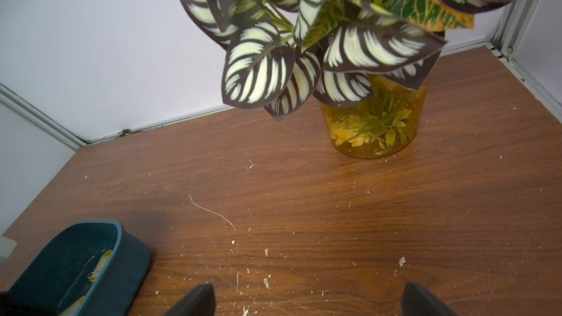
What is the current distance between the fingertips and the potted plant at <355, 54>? 11.7 cm.
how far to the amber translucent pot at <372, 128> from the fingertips 23.6 cm.
